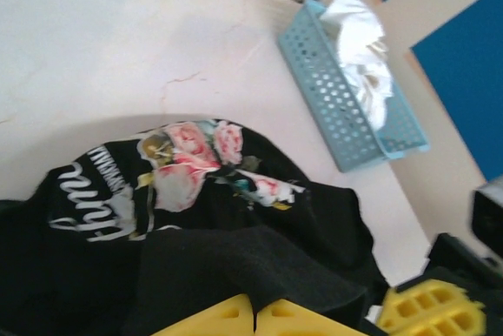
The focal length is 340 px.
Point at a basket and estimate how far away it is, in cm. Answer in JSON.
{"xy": [357, 146], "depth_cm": 52.5}
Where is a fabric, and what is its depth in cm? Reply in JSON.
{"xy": [62, 285], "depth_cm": 21.8}
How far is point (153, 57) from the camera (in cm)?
39.5
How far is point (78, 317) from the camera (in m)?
0.218
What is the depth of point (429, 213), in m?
0.708
